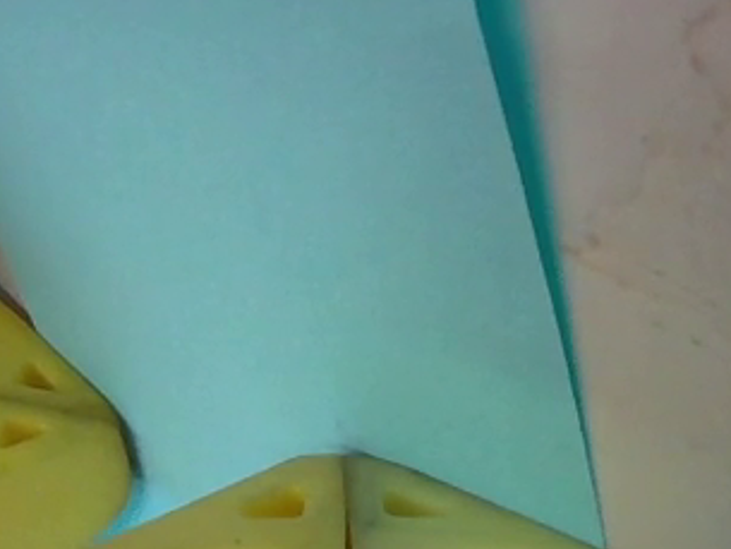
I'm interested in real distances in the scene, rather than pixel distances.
The distance from pixel column 70, row 430 to pixel column 22, row 236 is 2.8 centimeters.
The estimated distance from pixel column 94, row 279 to pixel column 528, row 257 is 7.0 centimeters.
Seen from the camera, of pixel column 70, row 430 and pixel column 528, row 257 the further one is pixel column 70, row 430.
Between pixel column 22, row 236 and pixel column 77, row 92, the one that lies farther from the camera is pixel column 22, row 236.
Of pixel column 324, row 188 and pixel column 94, row 279, the one sitting further away is pixel column 94, row 279.
The direct distance between pixel column 324, row 188 and pixel column 77, row 92 works out to 3.7 centimeters.
In camera coordinates, pixel column 341, row 221 has a depth of 7.8 centimeters.
